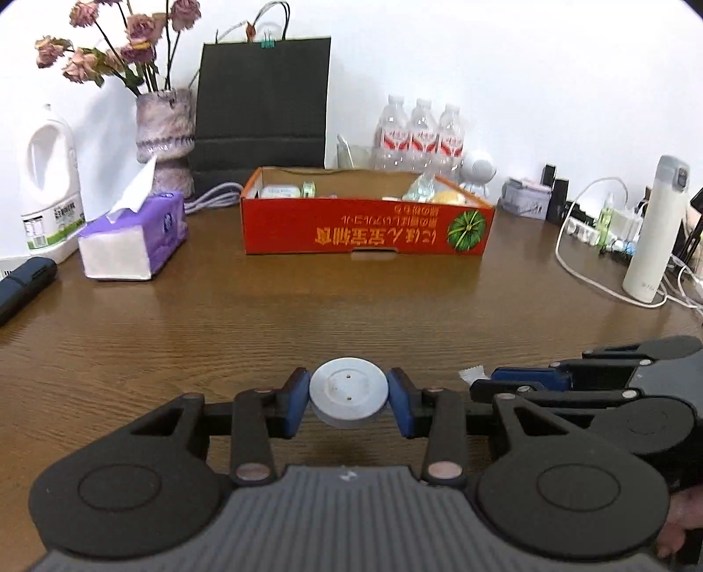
Seen from the camera, of point <253, 331> and point <241, 250> the further one is point <241, 250>.
Between point <186, 145> and point <208, 264>, the one closer to the camera is point <208, 264>.
Point <400, 359> sits 9.6 inches from the camera.
